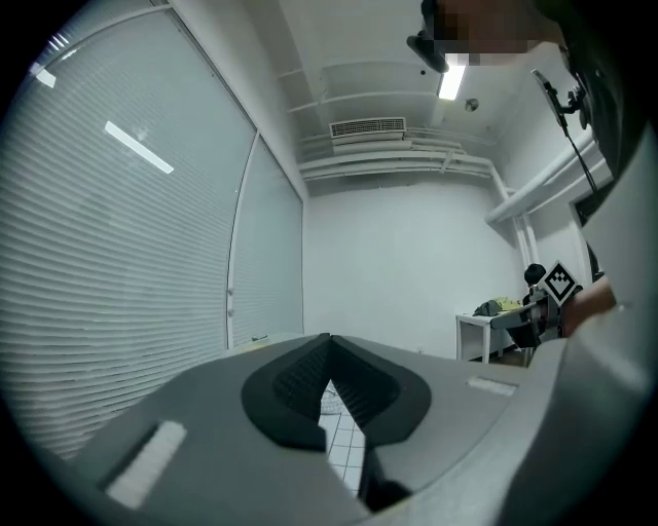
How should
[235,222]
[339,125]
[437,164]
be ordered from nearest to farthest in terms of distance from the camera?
[235,222]
[339,125]
[437,164]

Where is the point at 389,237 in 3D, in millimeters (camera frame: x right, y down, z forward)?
(813, -324, 2025)

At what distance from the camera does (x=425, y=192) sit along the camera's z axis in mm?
2144

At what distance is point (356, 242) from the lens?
2.060m

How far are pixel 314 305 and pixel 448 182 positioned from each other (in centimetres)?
300.1

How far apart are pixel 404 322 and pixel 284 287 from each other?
1.484 meters

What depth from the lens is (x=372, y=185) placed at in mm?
2290

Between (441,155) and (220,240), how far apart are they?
2.608m

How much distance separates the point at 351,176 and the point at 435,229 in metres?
1.578

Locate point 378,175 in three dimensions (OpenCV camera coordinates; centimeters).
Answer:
(82.3, -144.6, 233.2)

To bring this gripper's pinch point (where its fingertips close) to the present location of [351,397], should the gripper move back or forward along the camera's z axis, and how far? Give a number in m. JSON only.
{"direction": "back", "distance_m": 0.036}

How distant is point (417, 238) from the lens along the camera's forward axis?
1.972 meters

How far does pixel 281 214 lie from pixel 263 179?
37.6 centimetres

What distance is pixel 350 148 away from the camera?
1.729m

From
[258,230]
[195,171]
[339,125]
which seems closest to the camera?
[195,171]

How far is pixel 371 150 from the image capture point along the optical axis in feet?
5.788

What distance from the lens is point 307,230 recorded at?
2.139 m

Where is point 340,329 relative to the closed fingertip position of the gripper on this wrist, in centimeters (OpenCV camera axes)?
(13.0, 77.6, 169.0)

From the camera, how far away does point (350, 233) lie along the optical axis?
2.106 meters

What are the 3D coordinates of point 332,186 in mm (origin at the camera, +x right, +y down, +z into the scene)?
(50, -1225, 2378)

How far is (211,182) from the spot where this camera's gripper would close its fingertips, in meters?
0.903

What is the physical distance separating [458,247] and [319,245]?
2.011 metres

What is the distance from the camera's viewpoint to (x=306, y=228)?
2.127m

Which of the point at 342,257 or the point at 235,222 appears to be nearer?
the point at 235,222

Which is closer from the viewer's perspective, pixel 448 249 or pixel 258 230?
pixel 258 230

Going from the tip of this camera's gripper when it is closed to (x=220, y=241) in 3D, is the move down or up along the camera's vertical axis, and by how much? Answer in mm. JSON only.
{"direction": "up", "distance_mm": 153}
